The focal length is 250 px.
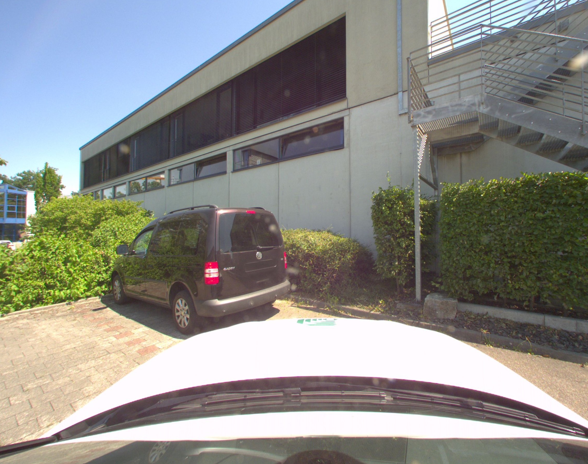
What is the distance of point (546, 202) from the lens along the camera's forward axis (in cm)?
302

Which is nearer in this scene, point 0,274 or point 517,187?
point 517,187

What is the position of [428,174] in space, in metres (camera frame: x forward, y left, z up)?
(4.96, -2.79, 1.19)

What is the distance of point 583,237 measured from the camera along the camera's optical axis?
282cm

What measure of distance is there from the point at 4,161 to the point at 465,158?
1206 cm

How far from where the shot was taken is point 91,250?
658 centimetres

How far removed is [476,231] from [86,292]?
767 centimetres

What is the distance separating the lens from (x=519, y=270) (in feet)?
10.8

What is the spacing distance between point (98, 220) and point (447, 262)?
1380 centimetres

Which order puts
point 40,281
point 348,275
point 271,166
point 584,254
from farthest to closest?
point 271,166
point 40,281
point 348,275
point 584,254

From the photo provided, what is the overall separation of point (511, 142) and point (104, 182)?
85.0 ft

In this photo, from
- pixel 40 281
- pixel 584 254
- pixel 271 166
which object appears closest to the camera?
pixel 584 254

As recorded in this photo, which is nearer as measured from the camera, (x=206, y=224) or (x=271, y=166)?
(x=206, y=224)

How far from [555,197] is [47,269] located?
9108 mm

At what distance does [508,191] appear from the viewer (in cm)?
334

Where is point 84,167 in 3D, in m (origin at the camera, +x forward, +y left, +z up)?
(25.82, 20.02, 6.20)

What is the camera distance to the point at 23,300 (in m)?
5.21

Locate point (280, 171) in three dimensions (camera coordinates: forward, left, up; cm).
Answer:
(912, 46, 219)

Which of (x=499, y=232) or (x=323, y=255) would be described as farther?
(x=323, y=255)

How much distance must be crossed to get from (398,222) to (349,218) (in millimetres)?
3006

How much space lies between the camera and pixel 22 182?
83.0 metres

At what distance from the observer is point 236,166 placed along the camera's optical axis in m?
11.1

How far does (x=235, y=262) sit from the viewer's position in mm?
3688
